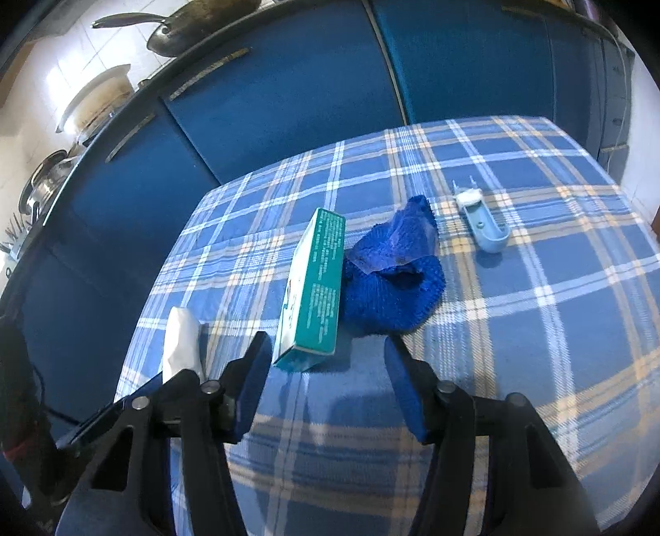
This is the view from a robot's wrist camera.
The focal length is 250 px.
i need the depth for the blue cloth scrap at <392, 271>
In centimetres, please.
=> Approx. 12.6 cm.
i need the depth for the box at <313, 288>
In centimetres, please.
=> Approx. 12.2 cm.
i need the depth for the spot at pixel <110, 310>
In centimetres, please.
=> Approx. 56.8 cm.
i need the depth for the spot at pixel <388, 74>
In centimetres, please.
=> Approx. 32.9 cm.
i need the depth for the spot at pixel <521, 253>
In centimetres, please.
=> Approx. 13.0 cm.
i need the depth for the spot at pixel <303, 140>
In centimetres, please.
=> Approx. 41.1 cm.
